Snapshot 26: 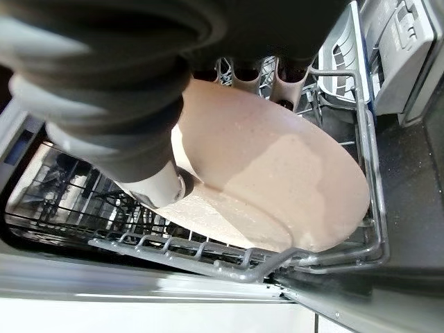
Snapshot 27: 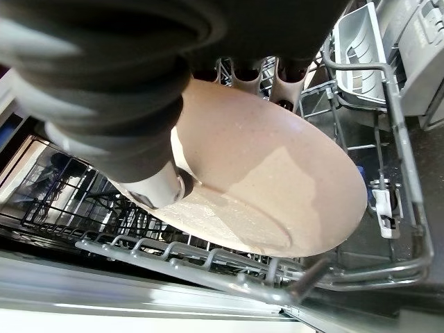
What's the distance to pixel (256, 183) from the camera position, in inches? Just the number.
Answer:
4.1
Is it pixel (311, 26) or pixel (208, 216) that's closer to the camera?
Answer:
pixel (311, 26)
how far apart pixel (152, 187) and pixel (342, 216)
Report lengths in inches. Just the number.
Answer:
4.0
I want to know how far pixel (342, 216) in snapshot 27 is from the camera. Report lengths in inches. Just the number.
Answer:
4.7
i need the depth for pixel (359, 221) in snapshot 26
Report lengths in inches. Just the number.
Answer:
4.9
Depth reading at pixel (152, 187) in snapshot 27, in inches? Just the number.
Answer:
3.4
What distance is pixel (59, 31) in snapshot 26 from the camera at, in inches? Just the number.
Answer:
1.4
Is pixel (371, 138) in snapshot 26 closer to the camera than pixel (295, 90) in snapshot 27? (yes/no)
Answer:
No
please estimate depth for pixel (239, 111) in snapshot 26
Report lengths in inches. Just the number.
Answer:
3.6
